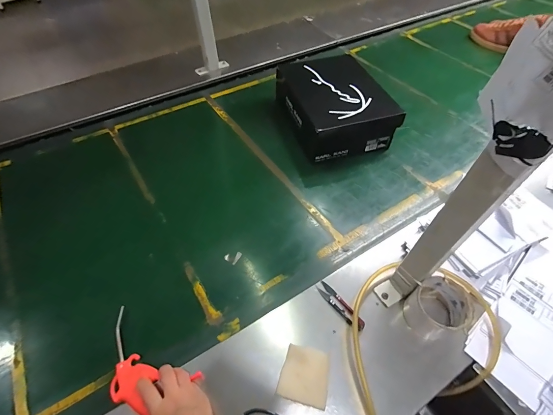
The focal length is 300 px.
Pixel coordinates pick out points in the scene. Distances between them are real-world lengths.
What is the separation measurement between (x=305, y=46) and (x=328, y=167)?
1.970 ft

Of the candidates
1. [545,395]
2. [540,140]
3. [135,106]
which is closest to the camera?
[540,140]

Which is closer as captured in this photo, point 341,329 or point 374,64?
point 341,329

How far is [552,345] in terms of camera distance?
0.482 m

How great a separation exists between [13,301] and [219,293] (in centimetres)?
39.7

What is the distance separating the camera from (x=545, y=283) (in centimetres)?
54.2

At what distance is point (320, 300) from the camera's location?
20.75 inches

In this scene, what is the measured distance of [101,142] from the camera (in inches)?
31.14

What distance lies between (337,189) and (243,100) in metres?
0.453

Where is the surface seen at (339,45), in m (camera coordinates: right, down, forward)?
(0.244, -0.623, 1.140)

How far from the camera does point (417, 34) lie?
122.5 centimetres

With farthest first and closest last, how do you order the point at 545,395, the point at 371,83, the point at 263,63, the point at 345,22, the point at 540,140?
the point at 345,22
the point at 263,63
the point at 371,83
the point at 545,395
the point at 540,140

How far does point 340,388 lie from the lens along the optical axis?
446mm

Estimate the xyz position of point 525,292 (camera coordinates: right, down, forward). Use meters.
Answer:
(0.446, 0.152, 0.530)

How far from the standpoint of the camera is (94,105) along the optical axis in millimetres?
982

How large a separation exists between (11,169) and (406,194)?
3.213ft

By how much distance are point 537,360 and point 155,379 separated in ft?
1.938

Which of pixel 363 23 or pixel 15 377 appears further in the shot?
pixel 363 23

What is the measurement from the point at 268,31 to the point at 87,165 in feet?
2.643

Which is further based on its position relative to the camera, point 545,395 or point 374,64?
point 374,64

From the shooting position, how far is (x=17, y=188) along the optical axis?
0.729 meters

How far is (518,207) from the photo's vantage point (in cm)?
60.0

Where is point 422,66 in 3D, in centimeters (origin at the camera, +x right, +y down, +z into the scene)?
(53.3, -51.5, 108.1)
